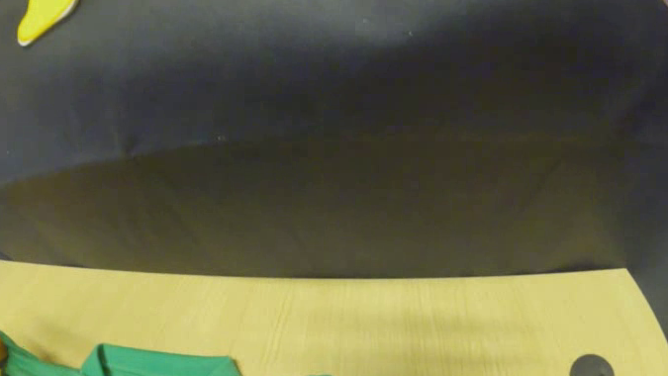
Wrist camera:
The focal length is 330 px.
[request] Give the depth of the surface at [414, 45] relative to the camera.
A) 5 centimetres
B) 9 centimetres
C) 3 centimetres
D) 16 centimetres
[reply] D)
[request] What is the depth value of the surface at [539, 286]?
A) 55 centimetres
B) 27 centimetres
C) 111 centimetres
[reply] B)
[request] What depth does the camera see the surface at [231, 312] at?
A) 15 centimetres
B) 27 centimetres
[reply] B)
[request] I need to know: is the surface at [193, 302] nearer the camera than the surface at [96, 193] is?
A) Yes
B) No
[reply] B)
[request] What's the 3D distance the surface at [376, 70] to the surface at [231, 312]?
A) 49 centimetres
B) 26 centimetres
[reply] B)
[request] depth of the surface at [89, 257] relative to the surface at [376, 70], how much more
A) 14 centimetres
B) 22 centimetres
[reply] A)
